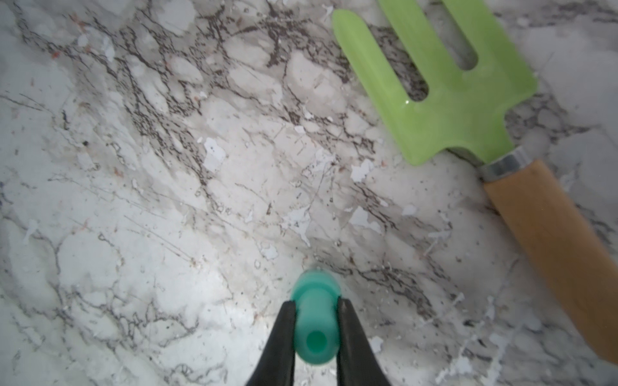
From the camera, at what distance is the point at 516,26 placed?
0.109 meters

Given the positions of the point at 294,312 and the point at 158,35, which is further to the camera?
the point at 158,35

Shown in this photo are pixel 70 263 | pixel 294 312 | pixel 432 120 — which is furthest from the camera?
pixel 70 263

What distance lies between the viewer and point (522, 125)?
0.108 m

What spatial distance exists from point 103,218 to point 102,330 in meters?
0.061

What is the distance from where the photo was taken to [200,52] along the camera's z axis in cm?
12.2

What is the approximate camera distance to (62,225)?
128 millimetres

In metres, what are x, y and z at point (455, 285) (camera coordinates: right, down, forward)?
(0.074, 0.045, 0.110)

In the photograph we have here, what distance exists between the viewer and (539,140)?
0.108m

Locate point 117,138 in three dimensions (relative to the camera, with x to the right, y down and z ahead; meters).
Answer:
(-0.112, -0.029, 0.126)

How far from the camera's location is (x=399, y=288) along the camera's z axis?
4.41 inches

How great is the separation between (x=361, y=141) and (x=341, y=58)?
43 millimetres

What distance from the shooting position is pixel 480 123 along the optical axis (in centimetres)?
10.3

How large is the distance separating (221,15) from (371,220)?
0.135m

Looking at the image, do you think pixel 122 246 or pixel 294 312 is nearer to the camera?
pixel 294 312

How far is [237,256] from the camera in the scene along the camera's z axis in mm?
119

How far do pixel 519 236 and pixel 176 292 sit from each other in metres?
0.175

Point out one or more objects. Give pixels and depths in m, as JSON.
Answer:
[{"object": "teal stamp", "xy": [315, 322], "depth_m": 0.078}, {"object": "green garden fork", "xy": [451, 94], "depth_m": 0.107}]
